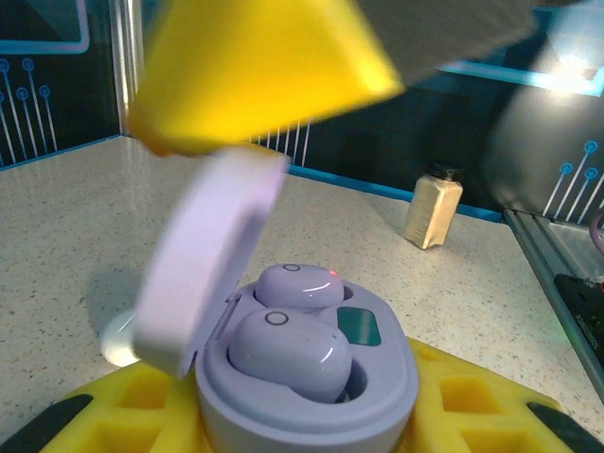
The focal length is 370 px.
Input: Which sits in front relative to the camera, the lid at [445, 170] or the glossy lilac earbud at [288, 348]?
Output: the glossy lilac earbud
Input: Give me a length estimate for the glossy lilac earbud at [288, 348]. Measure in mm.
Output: 20 millimeters
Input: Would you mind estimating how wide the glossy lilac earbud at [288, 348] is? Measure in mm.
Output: 12 millimeters
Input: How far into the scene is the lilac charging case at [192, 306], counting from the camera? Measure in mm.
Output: 47 millimeters
